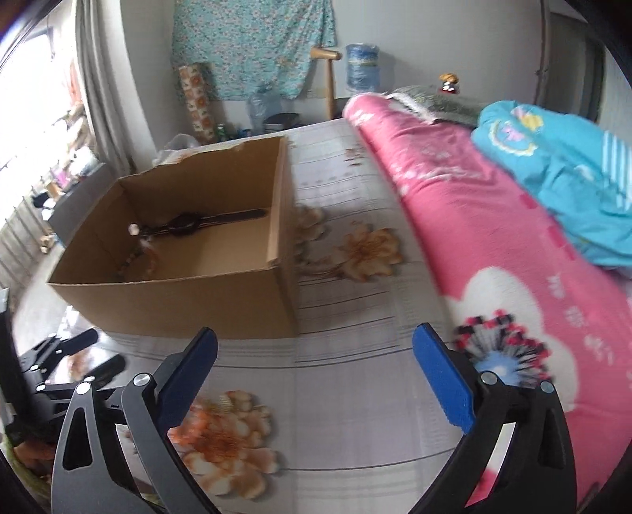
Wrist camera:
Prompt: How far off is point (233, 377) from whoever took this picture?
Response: 206 millimetres.

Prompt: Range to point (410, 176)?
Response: 362 millimetres.

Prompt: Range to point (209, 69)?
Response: 1407 millimetres.

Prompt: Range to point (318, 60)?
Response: 1444 millimetres.

